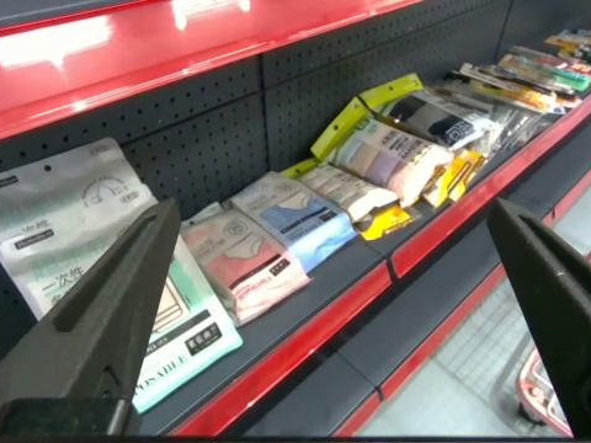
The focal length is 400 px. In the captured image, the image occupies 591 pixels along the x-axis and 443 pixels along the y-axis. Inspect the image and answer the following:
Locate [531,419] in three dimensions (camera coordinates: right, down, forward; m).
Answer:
(0.556, 0.467, 0.933)

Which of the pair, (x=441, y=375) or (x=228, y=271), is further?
(x=441, y=375)

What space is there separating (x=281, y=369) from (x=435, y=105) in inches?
22.04

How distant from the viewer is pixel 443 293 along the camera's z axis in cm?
104.7

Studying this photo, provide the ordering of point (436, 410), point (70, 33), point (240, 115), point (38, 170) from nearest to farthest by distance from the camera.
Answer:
point (70, 33) → point (38, 170) → point (240, 115) → point (436, 410)

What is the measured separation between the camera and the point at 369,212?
678 mm

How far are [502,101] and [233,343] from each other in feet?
2.814

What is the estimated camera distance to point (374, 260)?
63.0 cm

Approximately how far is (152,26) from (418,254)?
0.559 metres

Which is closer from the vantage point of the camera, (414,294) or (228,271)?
(228,271)

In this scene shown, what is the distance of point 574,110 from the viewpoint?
3.168ft

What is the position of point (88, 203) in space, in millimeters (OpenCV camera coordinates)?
(-274, -23, 540)

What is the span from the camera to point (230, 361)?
1.666ft

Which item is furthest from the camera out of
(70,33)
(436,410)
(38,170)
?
(436,410)

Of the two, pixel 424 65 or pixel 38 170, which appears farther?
pixel 424 65

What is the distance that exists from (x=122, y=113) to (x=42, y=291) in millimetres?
255

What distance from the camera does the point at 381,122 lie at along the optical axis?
0.777 metres

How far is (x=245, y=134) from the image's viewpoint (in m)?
0.726

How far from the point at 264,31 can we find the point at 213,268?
0.389m

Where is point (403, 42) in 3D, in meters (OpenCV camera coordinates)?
(0.233, -0.389, 0.878)

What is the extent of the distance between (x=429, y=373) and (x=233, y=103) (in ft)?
2.644

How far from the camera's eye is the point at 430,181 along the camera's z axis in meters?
0.708

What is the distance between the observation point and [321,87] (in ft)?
2.582
